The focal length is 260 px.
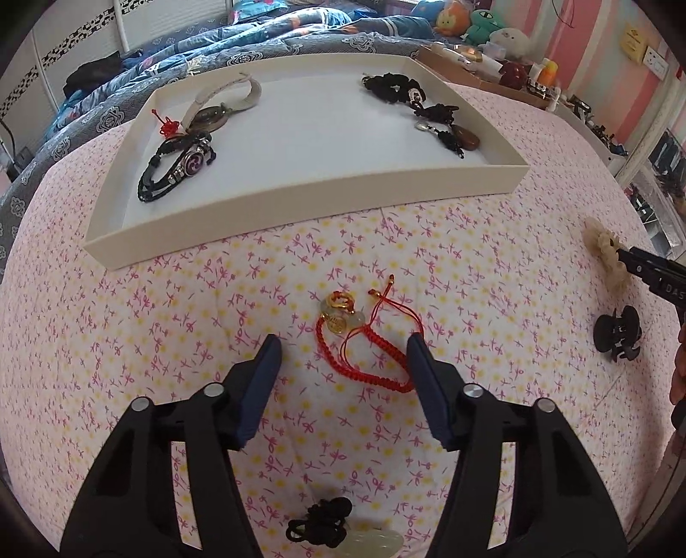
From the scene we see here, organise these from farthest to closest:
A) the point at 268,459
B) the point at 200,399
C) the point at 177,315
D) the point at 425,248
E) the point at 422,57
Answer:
1. the point at 422,57
2. the point at 425,248
3. the point at 177,315
4. the point at 268,459
5. the point at 200,399

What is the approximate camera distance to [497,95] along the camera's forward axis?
1.021 ft

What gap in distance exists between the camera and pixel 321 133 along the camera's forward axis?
0.661 feet

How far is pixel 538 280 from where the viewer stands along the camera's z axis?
0.155 meters

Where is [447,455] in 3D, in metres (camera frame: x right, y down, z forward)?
(0.054, 0.092, 0.104)

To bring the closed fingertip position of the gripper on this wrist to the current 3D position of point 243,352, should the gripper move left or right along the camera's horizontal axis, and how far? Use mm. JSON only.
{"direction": "left", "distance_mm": 49}

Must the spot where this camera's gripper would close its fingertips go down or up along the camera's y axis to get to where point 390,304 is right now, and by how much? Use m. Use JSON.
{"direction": "up", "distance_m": 0.018}

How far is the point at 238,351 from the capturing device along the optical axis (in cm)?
12.2

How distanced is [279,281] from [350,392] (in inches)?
2.69

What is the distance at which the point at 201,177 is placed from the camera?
0.171 meters

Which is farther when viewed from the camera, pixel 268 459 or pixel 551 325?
pixel 551 325

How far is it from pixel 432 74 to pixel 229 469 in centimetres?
36.1

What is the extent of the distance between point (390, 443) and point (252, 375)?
75 mm

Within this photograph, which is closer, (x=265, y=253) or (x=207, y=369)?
(x=207, y=369)

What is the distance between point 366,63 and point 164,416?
15.04 inches

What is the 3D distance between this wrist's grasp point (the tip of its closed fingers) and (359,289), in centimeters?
3.0

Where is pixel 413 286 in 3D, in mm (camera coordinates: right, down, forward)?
(40, 7, 145)

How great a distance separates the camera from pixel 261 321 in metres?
0.130

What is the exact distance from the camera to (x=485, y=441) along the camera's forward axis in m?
0.053

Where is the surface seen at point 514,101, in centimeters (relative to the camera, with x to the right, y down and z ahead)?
(30.2, -30.1, 31.7)

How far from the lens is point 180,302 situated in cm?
13.0

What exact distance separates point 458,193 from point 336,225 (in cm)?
9.4

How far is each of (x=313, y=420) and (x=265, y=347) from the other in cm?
4.3

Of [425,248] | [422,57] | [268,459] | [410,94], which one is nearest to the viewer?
[268,459]

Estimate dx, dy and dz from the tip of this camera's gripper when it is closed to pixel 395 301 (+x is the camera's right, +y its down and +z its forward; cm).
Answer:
(2.9, -2.0, 1.0)

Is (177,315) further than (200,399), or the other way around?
(177,315)

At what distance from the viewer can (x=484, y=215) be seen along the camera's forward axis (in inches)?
6.94
